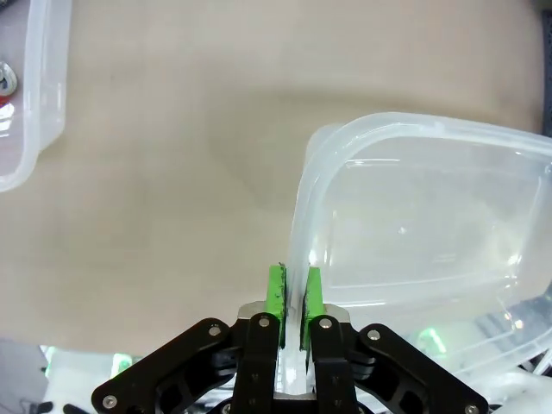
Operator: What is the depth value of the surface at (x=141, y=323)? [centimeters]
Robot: 33.7
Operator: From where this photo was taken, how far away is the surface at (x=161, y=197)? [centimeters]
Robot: 28.6
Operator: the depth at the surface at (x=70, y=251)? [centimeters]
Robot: 28.6
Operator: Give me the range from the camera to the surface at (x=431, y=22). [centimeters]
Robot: 26.4
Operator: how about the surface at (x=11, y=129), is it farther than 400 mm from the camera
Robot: No
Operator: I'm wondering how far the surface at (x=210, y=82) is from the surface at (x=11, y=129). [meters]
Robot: 0.211
